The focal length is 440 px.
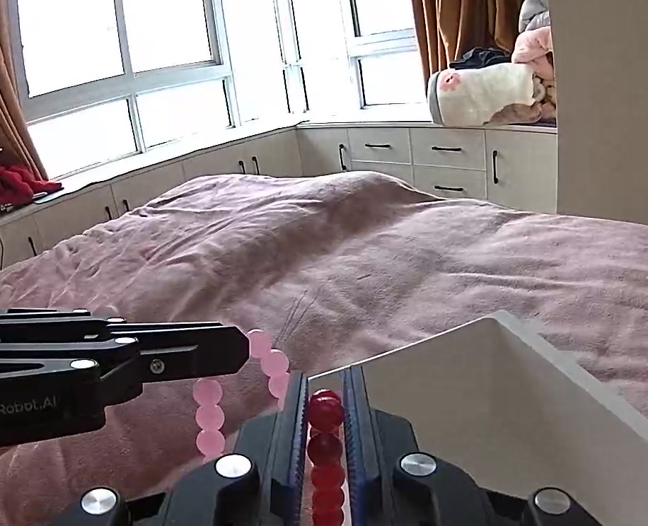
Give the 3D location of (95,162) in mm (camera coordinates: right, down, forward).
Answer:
(-1255, -555, 2119)

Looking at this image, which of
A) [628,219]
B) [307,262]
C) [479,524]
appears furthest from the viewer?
[628,219]

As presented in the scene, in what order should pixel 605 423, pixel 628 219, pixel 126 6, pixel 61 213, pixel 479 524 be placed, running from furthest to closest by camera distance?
pixel 126 6 > pixel 61 213 > pixel 628 219 > pixel 605 423 > pixel 479 524

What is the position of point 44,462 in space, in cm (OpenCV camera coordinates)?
(-27.2, 19.1, 32.5)

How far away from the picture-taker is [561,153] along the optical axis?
1.09 meters

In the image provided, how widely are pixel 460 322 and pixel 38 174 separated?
6.567 ft

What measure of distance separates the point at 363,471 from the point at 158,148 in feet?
8.08

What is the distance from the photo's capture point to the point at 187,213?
40.52 inches

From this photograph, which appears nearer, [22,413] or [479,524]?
[479,524]

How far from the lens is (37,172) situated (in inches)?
66.45

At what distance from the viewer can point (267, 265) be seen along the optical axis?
2.072 feet

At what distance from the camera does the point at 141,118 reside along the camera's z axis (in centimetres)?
224.8

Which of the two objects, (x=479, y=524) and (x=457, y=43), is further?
(x=457, y=43)

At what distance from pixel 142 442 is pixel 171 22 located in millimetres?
2607

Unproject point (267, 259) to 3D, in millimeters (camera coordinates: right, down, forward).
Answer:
(-84, -5, 639)

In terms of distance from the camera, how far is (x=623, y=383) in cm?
32.7

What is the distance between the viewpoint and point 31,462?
1.061ft

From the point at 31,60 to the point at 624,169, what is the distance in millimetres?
2545

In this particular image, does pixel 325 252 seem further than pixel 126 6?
No

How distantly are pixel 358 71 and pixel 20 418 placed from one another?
2.79 m

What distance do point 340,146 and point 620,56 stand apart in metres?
1.43

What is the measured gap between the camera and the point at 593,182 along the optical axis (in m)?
1.05

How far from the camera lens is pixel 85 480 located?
12.25 inches
